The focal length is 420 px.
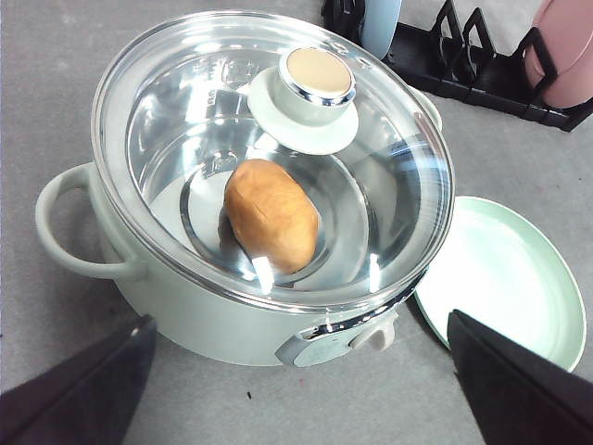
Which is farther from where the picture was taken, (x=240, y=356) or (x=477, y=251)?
(x=477, y=251)

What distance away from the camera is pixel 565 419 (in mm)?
75

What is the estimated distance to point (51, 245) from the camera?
0.218m

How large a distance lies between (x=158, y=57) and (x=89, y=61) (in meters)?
0.212

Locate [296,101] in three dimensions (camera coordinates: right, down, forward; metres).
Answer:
(-0.006, -0.066, 0.231)

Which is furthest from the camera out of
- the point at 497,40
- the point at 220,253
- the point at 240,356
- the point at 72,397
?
the point at 497,40

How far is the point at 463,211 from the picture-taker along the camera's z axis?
48.4 cm

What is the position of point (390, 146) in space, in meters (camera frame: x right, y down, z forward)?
(0.068, -0.063, 0.351)

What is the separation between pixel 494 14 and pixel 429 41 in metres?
0.260

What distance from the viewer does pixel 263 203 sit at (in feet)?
0.969

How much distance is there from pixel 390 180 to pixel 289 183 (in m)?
0.096

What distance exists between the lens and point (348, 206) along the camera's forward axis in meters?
0.397

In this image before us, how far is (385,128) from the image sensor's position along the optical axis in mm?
350

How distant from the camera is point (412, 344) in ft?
1.292

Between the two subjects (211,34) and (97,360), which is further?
(211,34)

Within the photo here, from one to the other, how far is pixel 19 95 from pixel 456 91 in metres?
0.526

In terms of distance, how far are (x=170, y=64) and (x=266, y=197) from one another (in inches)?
4.56

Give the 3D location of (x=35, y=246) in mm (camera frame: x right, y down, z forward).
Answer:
(-217, 19, 337)

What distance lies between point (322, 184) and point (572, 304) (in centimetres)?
30.9

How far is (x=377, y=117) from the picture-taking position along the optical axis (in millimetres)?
350

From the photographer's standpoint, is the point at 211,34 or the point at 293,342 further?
the point at 211,34

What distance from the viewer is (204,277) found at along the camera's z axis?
21.6 centimetres

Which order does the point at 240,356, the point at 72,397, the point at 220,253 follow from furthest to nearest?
the point at 220,253
the point at 240,356
the point at 72,397
